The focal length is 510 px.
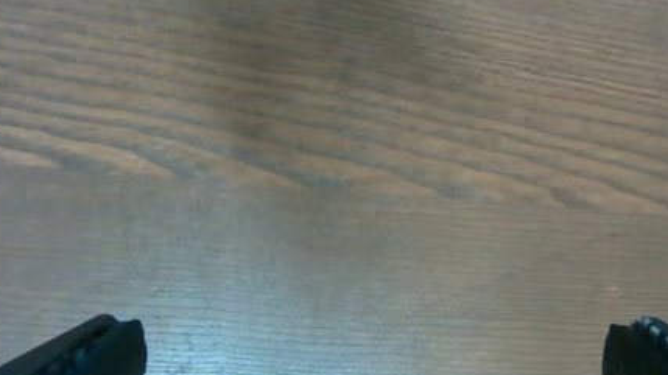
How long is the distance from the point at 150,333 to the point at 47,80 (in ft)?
0.504

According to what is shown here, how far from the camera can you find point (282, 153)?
1.013ft

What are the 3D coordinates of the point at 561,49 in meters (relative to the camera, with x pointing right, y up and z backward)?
(0.159, 0.097, -0.337)

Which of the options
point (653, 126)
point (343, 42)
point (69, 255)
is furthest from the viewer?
point (653, 126)

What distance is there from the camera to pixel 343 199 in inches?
12.25

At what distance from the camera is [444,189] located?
1.047 ft

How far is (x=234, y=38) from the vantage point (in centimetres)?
31.1

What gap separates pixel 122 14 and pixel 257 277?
0.173m

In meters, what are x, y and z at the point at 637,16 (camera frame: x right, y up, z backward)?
(0.223, 0.126, -0.348)

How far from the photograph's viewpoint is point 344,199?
31.1 centimetres

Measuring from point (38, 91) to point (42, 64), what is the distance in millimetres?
15

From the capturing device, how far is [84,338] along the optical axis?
0.084m

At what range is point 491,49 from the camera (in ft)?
1.085

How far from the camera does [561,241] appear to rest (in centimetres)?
32.6

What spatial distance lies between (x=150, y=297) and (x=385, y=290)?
0.441ft

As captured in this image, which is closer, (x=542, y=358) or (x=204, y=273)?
(x=204, y=273)

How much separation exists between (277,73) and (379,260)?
0.130 metres

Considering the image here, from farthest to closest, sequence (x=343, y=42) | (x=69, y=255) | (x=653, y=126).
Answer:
(x=653, y=126) > (x=343, y=42) > (x=69, y=255)

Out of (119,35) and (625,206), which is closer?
(119,35)

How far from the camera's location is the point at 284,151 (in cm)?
30.9

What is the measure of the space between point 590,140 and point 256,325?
251mm

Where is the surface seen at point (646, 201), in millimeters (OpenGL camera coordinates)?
(220, -10, -337)

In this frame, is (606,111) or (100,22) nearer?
(100,22)
